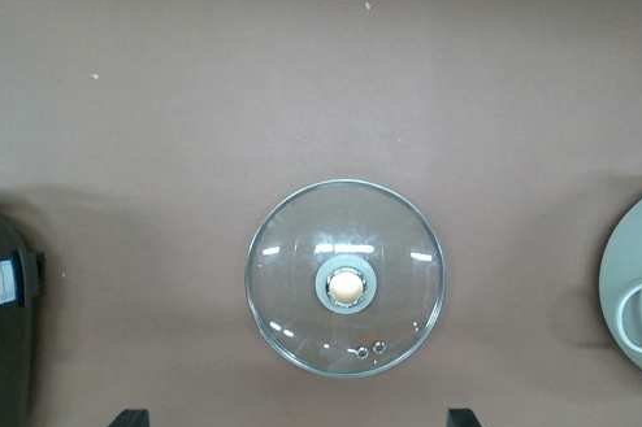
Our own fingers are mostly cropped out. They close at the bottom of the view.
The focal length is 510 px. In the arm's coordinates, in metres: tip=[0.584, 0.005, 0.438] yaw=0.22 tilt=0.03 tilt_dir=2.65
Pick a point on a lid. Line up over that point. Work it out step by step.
Lid: at (346, 257)
Where the gripper would land: (333, 259)
Gap right in the image ≈ 0.016 m
Gap up in the image ≈ 0.002 m
Image right, in the arm's axes = (cos(yaw), sin(yaw)) = (cos(0.22), sin(0.22)) = (0.976, 0.218)
Image up, in the arm's axes = (-sin(yaw), cos(yaw)) = (-0.218, 0.976)
Move = gap right × image right + gap up × image up = 0.016 × (0.976, 0.218) + 0.002 × (-0.218, 0.976) = (0.015, 0.005) m
New position = tip + move = (0.584, 0.005) + (0.015, 0.005) = (0.599, 0.010) m
Length of the move = √(0.015² + 0.005²) = 0.016 m
Lined up already (within 0.02 m)? 0.016 < 0.02, so yes
